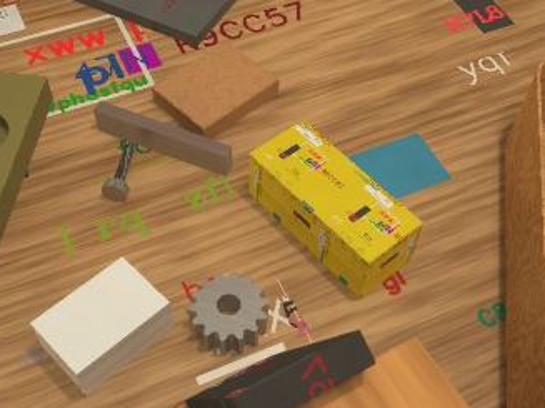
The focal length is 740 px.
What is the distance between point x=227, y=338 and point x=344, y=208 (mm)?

88

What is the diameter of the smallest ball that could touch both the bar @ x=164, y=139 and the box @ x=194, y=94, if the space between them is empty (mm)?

9

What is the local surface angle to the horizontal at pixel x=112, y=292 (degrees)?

0

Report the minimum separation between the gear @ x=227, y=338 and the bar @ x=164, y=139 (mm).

76

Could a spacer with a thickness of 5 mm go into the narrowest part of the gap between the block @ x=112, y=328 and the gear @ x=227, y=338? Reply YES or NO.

YES

